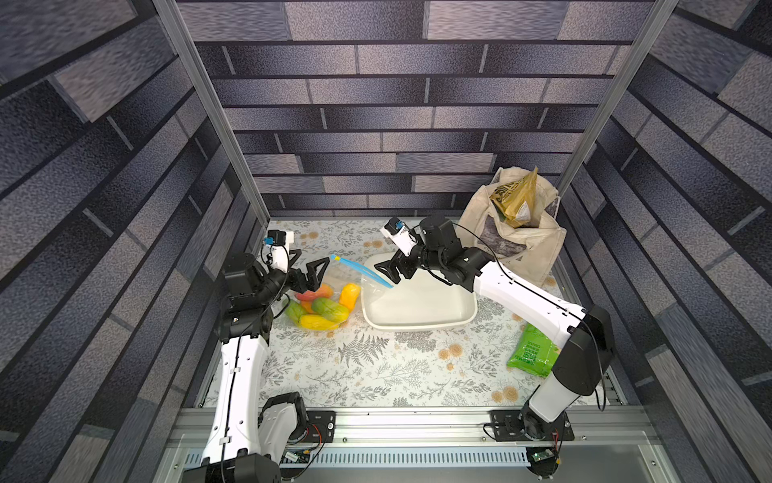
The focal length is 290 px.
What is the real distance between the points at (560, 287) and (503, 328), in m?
0.29
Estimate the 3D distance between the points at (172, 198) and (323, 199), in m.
0.55
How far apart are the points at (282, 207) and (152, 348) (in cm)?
69.1
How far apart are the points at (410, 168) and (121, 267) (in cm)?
86.5
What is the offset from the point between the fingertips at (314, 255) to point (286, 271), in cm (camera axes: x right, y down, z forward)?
-3.9, 3.3, -9.1
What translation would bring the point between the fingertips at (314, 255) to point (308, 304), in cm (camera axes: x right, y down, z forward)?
-6.1, 15.6, 16.5
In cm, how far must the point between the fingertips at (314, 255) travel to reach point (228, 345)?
29.6
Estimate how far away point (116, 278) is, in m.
0.59
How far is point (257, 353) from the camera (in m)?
0.49
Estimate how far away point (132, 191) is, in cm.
62.1
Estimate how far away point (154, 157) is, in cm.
68.1
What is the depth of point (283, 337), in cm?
91.5
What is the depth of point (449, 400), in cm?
80.0
